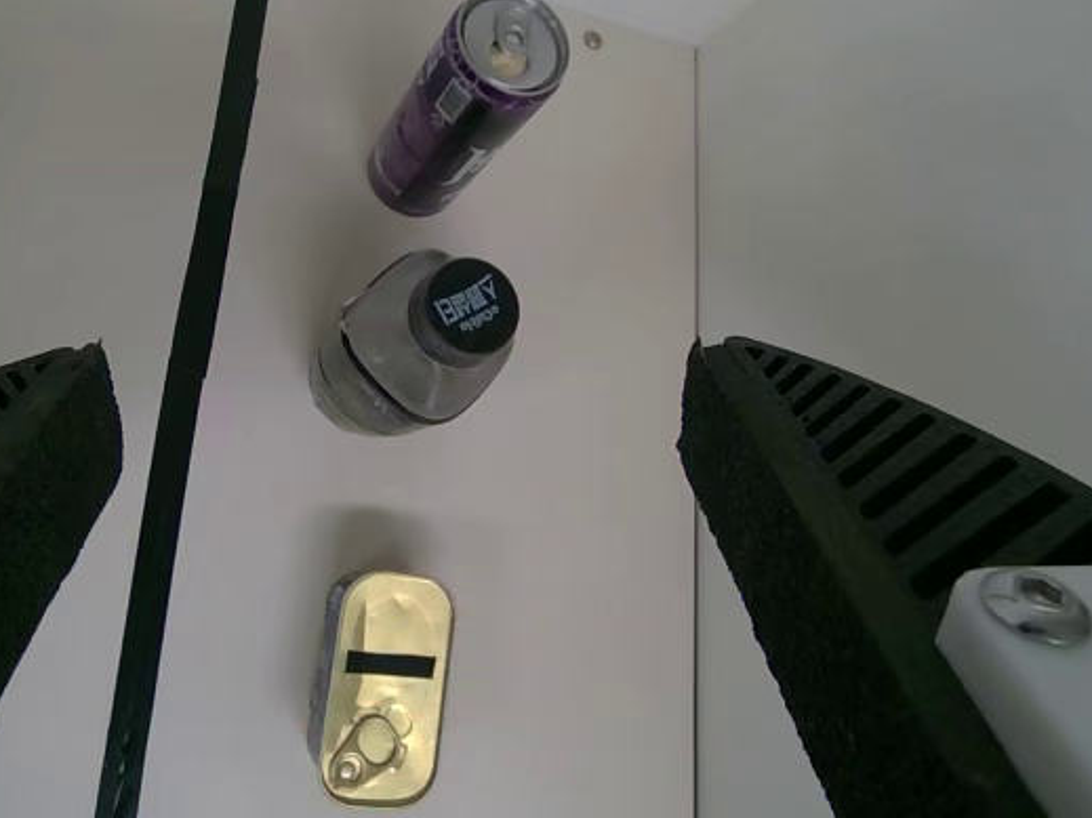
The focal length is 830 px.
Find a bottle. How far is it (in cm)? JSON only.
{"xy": [423, 339], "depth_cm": 31.0}
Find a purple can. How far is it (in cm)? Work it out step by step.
Pixel: (493, 70)
Opposite edges: (423, 66), (507, 140)
Apparent span = sqrt((507 - 423)**2 + (140 - 66)**2) = 112 px
Actual span ~ 5.2 cm
Depth = focal length * actual span / apparent span = 830 * 5.2 / 112 = 38.5 cm
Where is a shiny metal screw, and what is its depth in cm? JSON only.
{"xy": [1036, 606], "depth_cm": 5.7}
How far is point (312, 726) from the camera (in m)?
0.394
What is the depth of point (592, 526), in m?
0.486
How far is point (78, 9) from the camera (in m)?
0.454
